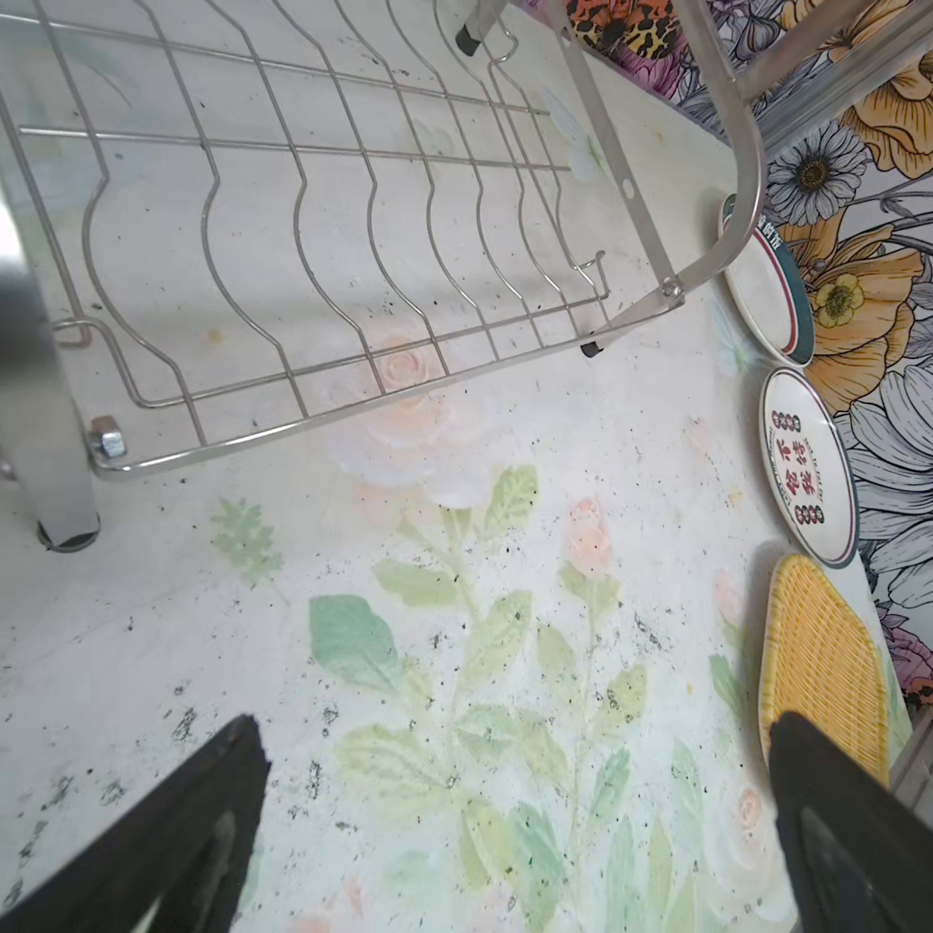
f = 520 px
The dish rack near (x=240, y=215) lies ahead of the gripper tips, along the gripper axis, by 20.1 centimetres.
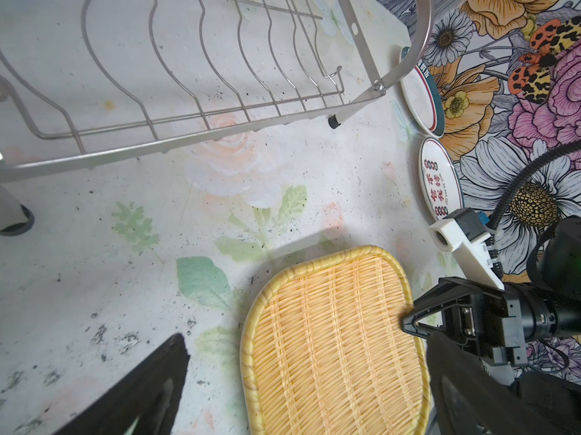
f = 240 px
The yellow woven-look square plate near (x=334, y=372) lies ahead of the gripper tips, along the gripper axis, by 8.7 centimetres.
